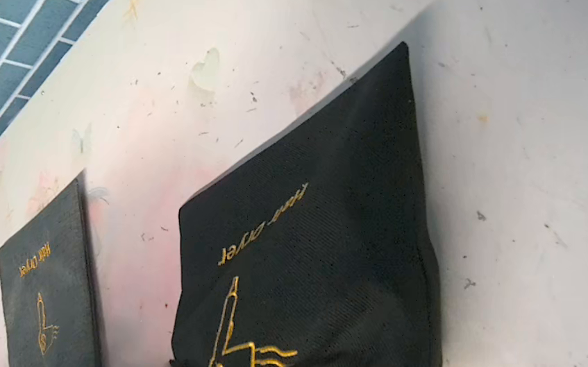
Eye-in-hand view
Need the farther of the surface at [550, 97] and the surface at [169, 41] from the camera.
The surface at [169, 41]
depth of the surface at [481, 333]
I need it in inches. Round it.
10 in
Please report the distance between the lens and the surface at [89, 209]. I need it in inches. Round it.
18 in
Which has the lower depth value, the surface at [182, 255] or the surface at [583, 156]?
The surface at [583, 156]
What's the camera's distance to the surface at [305, 38], in inches? Round it.
13 in
Length of the straight line joining the surface at [550, 97] and the surface at [89, 209], in inches? Round it.
16 in
If you measured straight from the surface at [481, 333] to the surface at [305, 38] with a ruler, what would you get, in inches? Round it.
8 in
